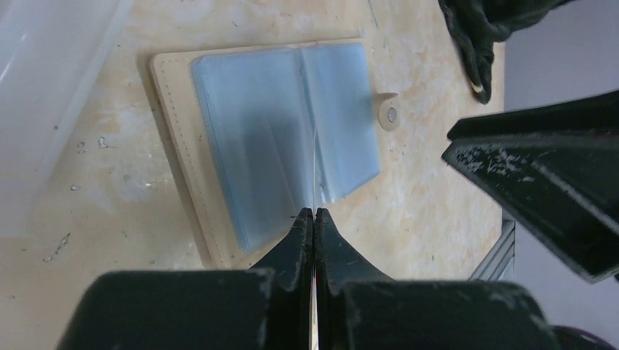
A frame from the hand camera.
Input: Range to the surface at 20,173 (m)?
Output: 0.104
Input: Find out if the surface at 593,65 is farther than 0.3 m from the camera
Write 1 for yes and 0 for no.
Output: 1
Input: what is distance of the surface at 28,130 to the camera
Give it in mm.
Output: 104
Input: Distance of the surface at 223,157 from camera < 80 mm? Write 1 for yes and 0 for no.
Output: 0
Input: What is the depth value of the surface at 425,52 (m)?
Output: 0.303
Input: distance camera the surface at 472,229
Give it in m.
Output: 0.446
